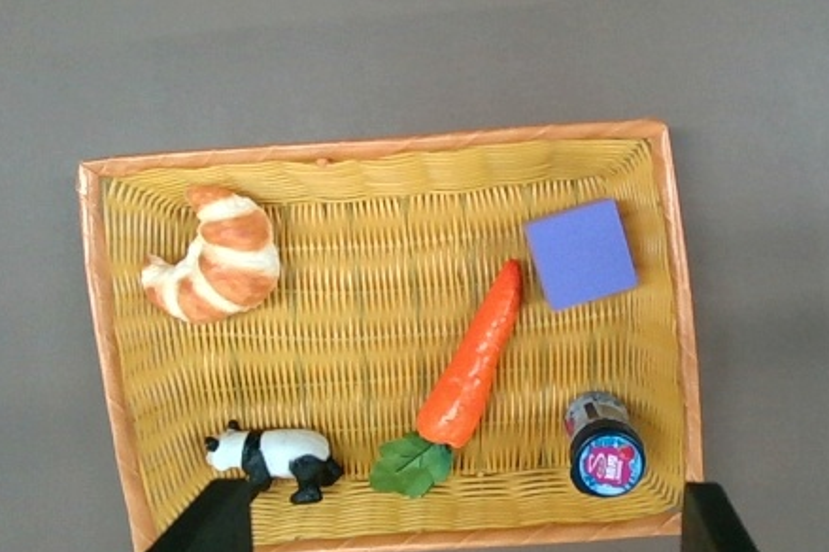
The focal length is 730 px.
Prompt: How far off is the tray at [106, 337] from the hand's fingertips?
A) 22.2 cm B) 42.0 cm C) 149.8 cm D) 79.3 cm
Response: B) 42.0 cm

